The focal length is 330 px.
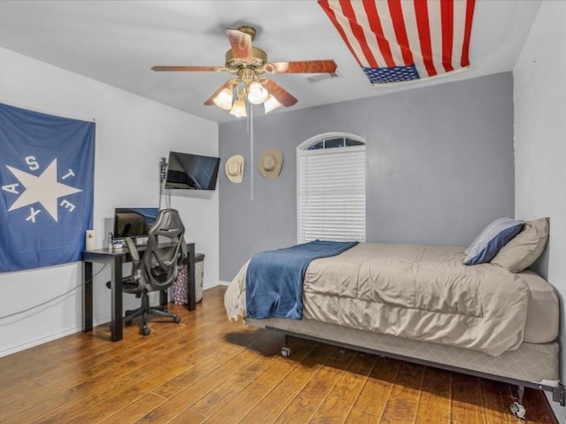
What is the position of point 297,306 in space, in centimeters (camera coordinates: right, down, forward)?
(11, 72, 252)

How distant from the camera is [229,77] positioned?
341 cm

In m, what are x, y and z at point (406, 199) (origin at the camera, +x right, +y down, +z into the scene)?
(1.42, -0.15, 3.87)

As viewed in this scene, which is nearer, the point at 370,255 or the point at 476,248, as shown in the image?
the point at 476,248

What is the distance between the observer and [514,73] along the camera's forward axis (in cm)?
326

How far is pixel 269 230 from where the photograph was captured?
4.77 m

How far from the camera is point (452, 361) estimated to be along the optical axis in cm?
211

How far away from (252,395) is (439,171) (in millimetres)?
2970

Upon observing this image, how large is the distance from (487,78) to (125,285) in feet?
14.0

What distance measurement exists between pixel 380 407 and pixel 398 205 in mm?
2398

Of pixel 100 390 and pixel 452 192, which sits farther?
pixel 452 192

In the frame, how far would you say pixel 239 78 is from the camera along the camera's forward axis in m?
2.57

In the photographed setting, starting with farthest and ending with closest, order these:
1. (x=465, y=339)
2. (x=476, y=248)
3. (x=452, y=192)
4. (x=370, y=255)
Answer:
1. (x=452, y=192)
2. (x=370, y=255)
3. (x=476, y=248)
4. (x=465, y=339)

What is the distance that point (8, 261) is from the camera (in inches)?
106

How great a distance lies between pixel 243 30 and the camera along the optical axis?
241 cm

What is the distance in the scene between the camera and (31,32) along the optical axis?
8.10 feet

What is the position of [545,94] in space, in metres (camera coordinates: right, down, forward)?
(1.71, -0.77, 2.20)

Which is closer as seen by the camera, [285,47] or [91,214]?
[285,47]

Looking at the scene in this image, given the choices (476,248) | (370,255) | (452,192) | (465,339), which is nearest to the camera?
(465,339)

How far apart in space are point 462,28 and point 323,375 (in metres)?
2.74

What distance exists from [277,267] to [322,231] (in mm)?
1939

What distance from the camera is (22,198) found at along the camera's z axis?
109 inches

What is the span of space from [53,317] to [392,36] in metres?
3.81
